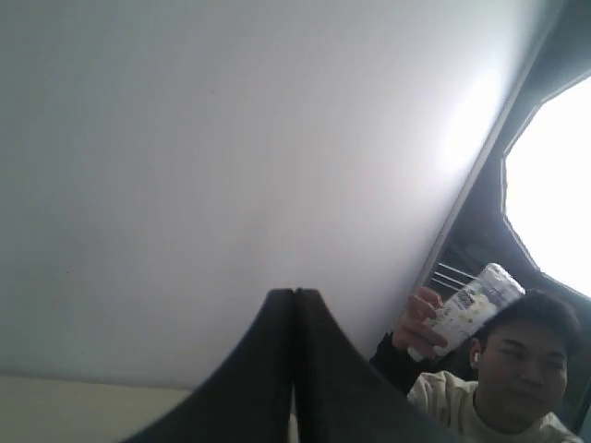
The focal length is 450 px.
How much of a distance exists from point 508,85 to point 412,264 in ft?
1.749

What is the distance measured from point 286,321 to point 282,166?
74.0 centimetres

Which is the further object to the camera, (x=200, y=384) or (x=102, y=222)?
(x=200, y=384)

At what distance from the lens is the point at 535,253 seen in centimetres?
109.7

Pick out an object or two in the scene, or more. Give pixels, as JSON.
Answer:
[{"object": "white-labelled bottle", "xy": [473, 309]}]

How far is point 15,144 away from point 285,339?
1.920 ft

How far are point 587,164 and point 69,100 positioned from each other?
3.308 ft

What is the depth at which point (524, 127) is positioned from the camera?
1181 millimetres

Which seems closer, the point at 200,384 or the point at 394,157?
the point at 200,384

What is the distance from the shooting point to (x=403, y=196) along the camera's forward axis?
3.615 feet

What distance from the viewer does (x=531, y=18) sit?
1.143 meters

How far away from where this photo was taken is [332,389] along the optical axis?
7.2cm

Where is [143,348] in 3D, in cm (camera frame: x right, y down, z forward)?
(-25.8, 25.3, 78.6)

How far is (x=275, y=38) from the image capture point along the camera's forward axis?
28.33 inches

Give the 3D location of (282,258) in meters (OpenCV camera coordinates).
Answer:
(-0.024, 0.118, 0.924)

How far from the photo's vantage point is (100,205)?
25.59 inches

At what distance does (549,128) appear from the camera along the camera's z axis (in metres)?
1.095

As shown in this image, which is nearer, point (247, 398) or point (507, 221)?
point (247, 398)
